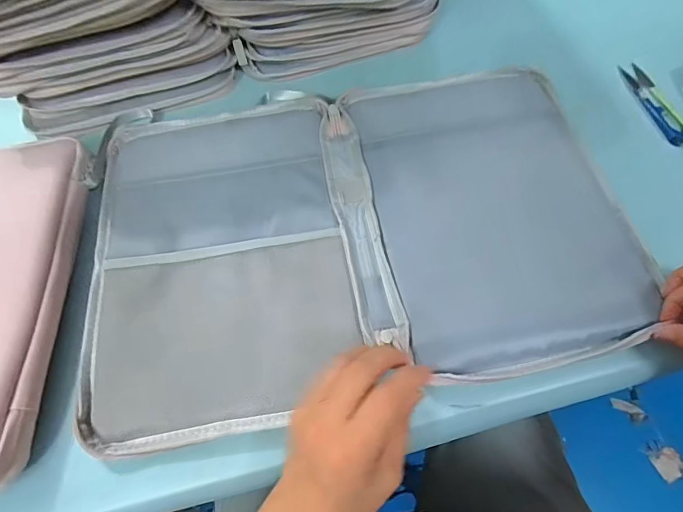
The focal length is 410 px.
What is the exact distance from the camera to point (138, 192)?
0.403m

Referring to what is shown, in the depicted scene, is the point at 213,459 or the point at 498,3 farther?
the point at 498,3

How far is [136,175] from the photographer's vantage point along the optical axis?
0.413 meters

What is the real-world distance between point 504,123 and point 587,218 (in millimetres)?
125

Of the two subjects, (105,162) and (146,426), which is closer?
(146,426)

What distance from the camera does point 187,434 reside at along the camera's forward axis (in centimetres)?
30.3

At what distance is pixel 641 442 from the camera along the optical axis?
0.934 metres

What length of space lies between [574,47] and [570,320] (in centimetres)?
36.3

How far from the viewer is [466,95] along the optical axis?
42.7 cm

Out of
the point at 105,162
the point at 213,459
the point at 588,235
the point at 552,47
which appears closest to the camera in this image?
the point at 213,459

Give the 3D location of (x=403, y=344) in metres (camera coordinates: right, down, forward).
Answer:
(0.048, 0.069, 0.319)

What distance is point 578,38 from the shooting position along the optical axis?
495 millimetres

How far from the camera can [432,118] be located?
0.420 m

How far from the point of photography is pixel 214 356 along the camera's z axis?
32.9 centimetres

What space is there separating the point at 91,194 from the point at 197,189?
0.101 meters

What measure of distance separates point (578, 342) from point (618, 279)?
0.069 meters

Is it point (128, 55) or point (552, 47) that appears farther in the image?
point (552, 47)

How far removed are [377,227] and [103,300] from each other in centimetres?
24.1

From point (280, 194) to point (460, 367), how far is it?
0.222 meters

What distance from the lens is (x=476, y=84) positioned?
16.96 inches

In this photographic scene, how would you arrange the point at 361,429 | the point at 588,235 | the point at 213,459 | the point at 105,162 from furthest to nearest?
the point at 105,162 > the point at 588,235 > the point at 213,459 > the point at 361,429

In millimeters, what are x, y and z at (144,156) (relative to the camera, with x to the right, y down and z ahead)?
(-198, -100, 421)

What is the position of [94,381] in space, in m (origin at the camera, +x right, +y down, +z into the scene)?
(-0.190, 0.097, 0.323)
